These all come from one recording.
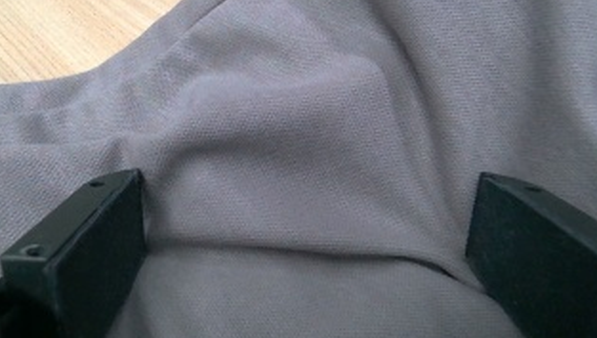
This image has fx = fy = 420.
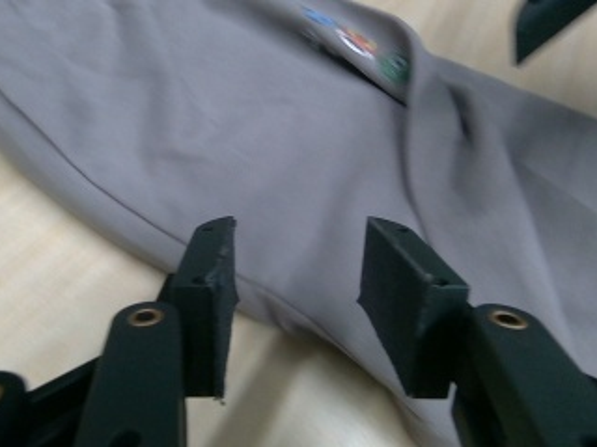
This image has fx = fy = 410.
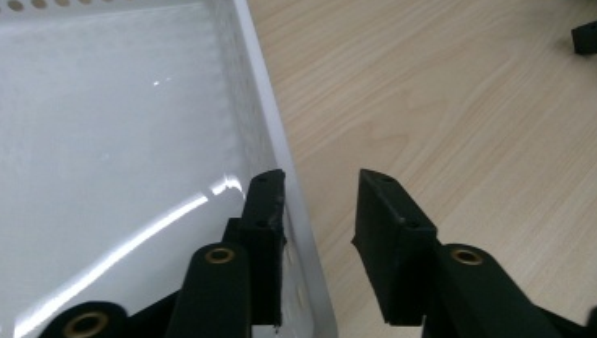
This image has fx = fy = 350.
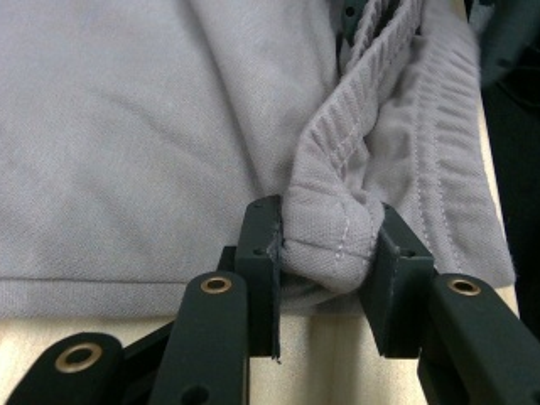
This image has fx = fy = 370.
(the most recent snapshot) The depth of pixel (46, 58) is 5 inches.
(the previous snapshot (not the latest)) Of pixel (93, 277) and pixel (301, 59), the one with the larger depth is pixel (301, 59).
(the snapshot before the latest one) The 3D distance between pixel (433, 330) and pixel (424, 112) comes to 7 inches.
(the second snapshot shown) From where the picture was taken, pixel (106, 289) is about 5 inches away.
